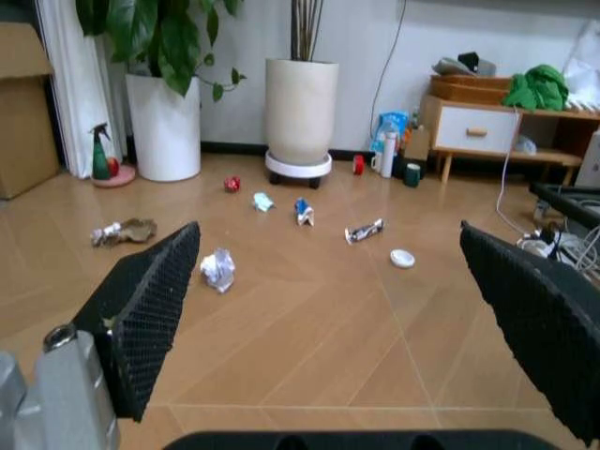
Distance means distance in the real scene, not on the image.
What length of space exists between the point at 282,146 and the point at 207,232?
58.1 cm

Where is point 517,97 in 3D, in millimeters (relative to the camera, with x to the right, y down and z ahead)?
(1315, -578, 1787)

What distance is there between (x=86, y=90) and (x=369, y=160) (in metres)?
1.691

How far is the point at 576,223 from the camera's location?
134.5 centimetres

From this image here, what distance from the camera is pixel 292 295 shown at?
96.1cm

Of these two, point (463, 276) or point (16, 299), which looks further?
point (463, 276)

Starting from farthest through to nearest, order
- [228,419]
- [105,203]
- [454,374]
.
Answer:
[105,203], [454,374], [228,419]

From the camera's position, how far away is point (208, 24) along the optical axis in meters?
1.557

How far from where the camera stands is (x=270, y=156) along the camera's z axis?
171.8 cm

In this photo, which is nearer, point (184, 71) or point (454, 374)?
point (454, 374)

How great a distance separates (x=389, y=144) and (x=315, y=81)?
2.044 feet

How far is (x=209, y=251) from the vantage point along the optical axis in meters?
1.127

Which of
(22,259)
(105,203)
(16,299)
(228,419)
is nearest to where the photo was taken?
(228,419)

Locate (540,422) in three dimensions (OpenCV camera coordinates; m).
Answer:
(0.550, 0.335, 0.676)

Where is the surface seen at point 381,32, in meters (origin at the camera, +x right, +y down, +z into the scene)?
(0.526, -0.921, 1.906)

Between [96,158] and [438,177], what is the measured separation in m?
1.988

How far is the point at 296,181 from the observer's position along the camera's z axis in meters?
1.747

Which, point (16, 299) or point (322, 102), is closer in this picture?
point (16, 299)

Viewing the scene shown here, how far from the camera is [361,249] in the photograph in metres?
1.208

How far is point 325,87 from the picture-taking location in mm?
1524

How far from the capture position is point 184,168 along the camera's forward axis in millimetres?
1642

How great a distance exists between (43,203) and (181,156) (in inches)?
24.36

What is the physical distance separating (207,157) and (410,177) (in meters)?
1.288
